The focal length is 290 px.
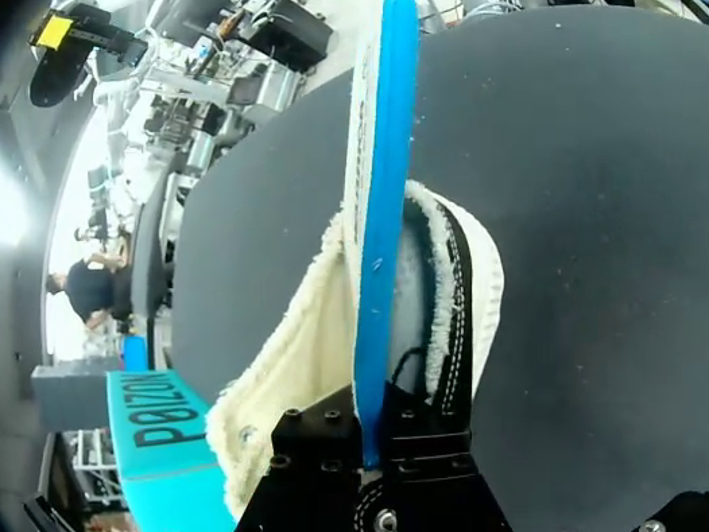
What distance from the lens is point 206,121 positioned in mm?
1928

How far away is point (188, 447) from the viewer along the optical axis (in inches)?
8.19

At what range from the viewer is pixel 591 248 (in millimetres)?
95

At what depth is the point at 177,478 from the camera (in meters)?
0.162

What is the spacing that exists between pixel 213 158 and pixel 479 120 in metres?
3.391

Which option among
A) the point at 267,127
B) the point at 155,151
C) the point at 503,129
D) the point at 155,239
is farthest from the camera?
the point at 155,151

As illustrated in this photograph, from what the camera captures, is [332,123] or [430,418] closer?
[430,418]

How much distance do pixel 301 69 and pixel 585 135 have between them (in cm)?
234.7

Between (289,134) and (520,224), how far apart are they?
249 mm

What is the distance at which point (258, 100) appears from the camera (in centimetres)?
157.2

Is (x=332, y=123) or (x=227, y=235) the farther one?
(x=227, y=235)

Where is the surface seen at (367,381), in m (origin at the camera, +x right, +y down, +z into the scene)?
(0.003, 0.033, 0.077)

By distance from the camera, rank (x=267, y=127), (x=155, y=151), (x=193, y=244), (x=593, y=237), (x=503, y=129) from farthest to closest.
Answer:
(x=155, y=151) → (x=193, y=244) → (x=267, y=127) → (x=503, y=129) → (x=593, y=237)

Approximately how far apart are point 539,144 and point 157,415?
0.453 m

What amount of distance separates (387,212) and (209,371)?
1.225 feet

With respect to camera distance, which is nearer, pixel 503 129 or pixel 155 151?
pixel 503 129

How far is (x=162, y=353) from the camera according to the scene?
99.9cm

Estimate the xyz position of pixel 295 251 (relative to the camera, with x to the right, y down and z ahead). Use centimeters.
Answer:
(-4.8, -1.2, 23.1)

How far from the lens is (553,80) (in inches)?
4.28

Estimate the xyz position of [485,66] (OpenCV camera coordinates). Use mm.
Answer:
(83, -134, 139)

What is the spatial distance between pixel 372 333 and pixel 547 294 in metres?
0.089

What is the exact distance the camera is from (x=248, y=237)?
29.3 cm

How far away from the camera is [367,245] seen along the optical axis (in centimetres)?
7.0
